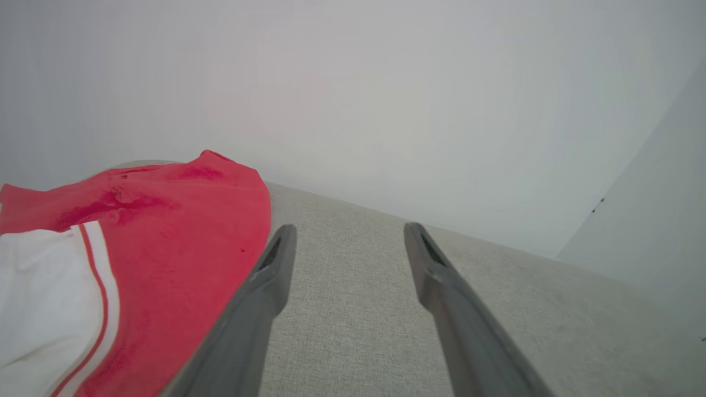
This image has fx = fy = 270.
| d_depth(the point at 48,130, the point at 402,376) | 32 centimetres |
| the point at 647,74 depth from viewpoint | 57 centimetres |
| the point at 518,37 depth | 52 centimetres |
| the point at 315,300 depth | 27 centimetres |
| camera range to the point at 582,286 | 41 centimetres |
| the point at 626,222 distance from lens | 78 centimetres |
